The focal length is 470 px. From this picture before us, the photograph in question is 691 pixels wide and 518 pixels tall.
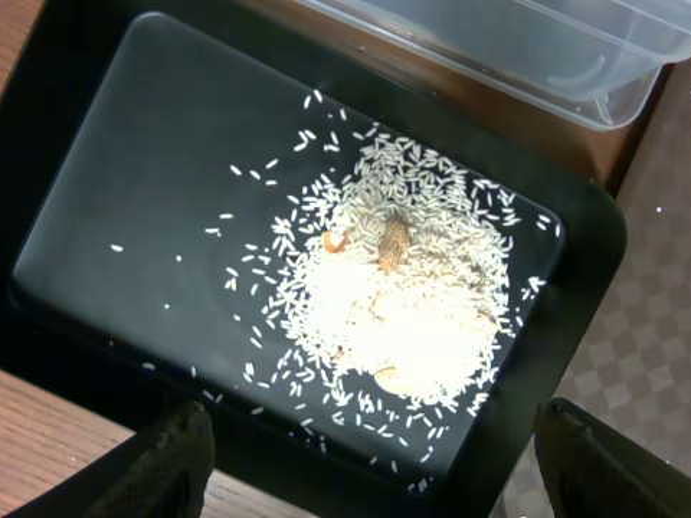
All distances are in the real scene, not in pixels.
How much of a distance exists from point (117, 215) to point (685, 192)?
0.295 meters

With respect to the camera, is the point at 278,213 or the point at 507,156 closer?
the point at 507,156

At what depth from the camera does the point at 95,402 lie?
0.221 meters

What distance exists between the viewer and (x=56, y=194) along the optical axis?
0.796 ft

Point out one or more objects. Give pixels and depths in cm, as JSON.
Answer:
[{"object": "black tray", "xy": [123, 216], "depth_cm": 24.2}]

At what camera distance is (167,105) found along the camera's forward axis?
0.239m

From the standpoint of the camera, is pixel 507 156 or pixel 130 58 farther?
pixel 130 58

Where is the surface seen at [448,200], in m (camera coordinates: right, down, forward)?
(0.053, -0.030, 0.237)

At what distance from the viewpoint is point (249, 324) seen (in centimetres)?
24.3

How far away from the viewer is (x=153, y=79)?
9.40 inches

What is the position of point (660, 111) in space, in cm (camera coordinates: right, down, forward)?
(16.4, -7.7, 23.3)

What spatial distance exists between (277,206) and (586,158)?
0.532ft

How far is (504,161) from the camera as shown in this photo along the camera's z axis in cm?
22.1

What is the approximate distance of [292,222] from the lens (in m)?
0.240

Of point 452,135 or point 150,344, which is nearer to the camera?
point 452,135

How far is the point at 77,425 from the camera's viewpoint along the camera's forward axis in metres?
0.249

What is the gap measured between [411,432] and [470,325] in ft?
0.210

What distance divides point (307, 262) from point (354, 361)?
2.23 inches
